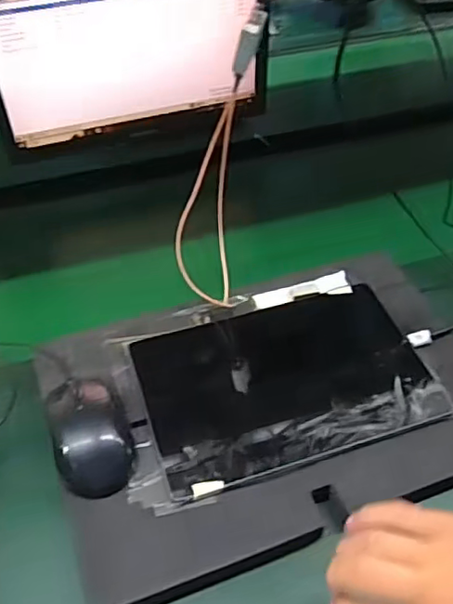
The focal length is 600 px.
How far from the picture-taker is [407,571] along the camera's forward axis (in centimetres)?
33.0

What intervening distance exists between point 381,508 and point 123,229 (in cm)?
62.1

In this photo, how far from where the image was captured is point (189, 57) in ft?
2.585

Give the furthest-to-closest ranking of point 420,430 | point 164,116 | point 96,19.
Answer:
point 164,116
point 96,19
point 420,430

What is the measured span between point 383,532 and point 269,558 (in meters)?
0.140

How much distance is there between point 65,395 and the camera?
50.7 cm

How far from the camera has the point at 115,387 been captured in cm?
54.8

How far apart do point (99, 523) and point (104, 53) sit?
0.565 meters

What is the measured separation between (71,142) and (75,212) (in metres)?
0.103

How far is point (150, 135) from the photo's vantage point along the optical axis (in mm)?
837

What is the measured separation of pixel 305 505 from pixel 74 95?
0.579 metres

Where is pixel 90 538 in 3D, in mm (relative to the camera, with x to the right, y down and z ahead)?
(-107, 186, 469)

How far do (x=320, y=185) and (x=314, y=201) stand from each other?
4.5cm

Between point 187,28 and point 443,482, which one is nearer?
point 443,482

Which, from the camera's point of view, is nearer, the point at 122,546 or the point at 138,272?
the point at 122,546

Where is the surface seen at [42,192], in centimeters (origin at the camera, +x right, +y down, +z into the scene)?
(-25.6, -15.1, 82.9)

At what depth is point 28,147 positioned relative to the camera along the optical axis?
0.779 metres

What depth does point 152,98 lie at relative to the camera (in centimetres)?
81.1

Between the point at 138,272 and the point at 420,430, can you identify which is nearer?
the point at 420,430

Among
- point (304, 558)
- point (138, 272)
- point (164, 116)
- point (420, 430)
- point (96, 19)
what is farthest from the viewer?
point (138, 272)

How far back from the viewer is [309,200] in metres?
1.577

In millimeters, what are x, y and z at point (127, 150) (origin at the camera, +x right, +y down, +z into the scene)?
(-138, -212, 835)

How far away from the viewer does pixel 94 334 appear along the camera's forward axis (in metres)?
0.602
